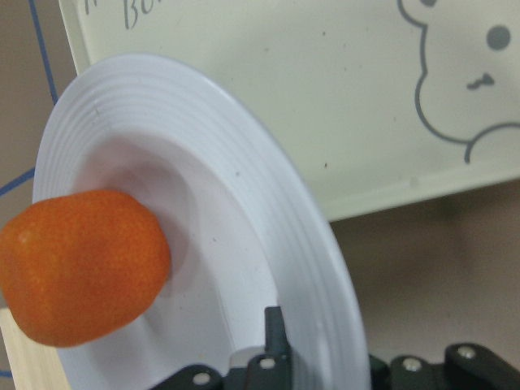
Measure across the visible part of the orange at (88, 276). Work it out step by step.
Physical span ≈ 6.5 cm
Edges: (58, 197), (109, 332)
Span in the image = √((109 - 58)² + (332 - 197)²) = 144 px
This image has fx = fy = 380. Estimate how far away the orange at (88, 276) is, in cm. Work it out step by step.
Distance from the camera = focal length · physical span / span in the image = 380 · 6.5 / 144 = 17.2 cm
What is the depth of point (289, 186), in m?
0.113
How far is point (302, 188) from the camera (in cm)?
11.1
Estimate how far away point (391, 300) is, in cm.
20.8
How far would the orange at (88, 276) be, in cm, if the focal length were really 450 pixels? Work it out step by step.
Distance from the camera = focal length · physical span / span in the image = 450 · 6.5 / 144 = 20.3 cm
